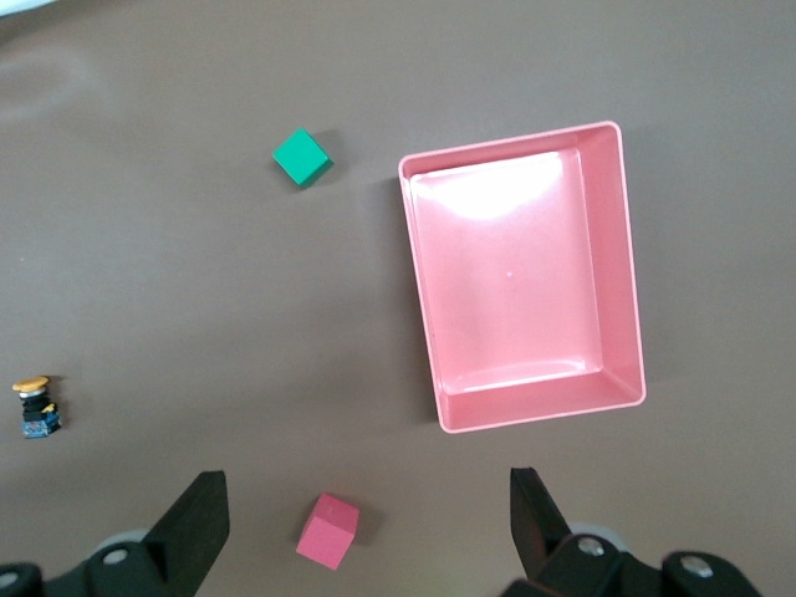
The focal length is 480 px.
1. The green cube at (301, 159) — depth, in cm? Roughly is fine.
It's roughly 57 centimeters from the lens.
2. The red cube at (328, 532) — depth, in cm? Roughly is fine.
It's roughly 64 centimeters from the lens.
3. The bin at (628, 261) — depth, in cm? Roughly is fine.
It's roughly 54 centimeters from the lens.
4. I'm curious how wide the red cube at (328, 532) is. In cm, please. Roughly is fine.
roughly 7 centimeters
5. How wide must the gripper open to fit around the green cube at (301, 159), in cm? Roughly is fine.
The green cube at (301, 159): about 5 centimeters.
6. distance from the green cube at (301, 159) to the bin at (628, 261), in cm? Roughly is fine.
40 centimeters or so.
